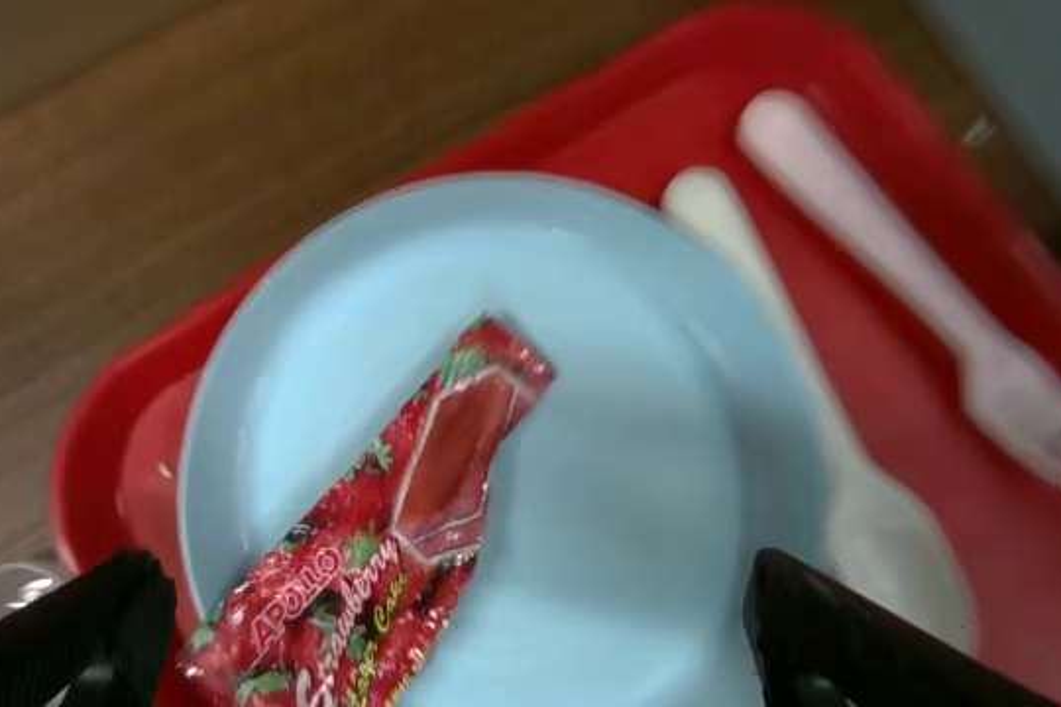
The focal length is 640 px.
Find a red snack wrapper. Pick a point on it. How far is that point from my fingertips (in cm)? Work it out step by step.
Where the fingertips would meet: pixel (451, 581), depth ≈ 9.5 cm
Red snack wrapper: pixel (401, 515), depth ≈ 18.4 cm
Forward = object depth - fingertip depth = 18.4 - 9.5 = 8.9 cm
Right of the fingertips ≈ -1.5 cm
Down from the fingertips ≈ 1.2 cm
Straight-line distance = sqrt(forward^2 + right^2 + down^2) = sqrt(8.9^2 + (-1.5)^2 + 1.2^2) = 9.1 cm
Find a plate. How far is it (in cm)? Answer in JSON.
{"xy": [635, 452], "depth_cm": 20.1}
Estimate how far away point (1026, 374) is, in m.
0.191
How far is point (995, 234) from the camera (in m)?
0.188
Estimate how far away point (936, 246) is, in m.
0.200
